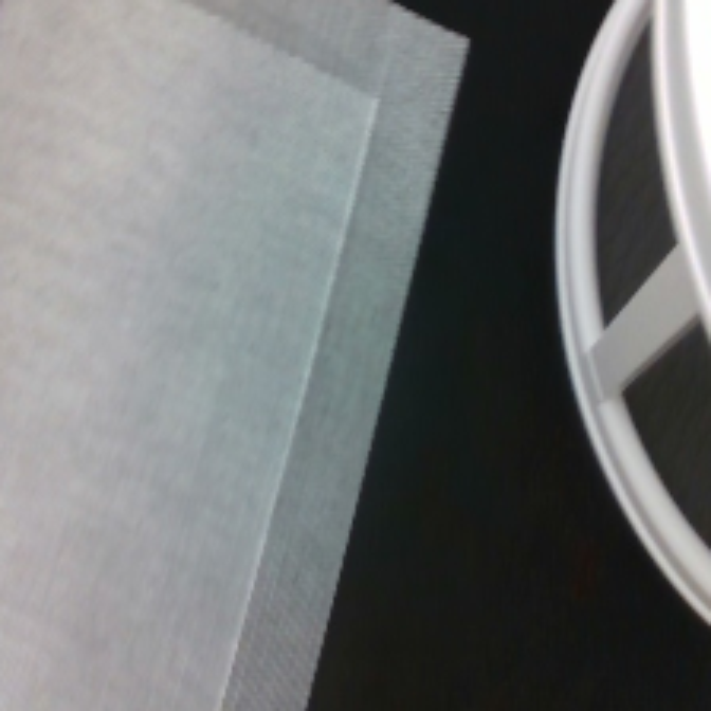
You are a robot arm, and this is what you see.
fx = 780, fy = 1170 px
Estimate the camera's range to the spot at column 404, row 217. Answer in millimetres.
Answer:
450 mm.
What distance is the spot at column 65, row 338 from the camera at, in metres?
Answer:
0.439 m.
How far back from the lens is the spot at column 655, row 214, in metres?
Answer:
0.440 m.
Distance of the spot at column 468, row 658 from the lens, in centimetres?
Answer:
41.4 cm.
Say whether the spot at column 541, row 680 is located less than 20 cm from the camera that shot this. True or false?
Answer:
False.
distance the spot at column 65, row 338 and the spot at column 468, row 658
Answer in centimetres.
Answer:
25.1 cm.
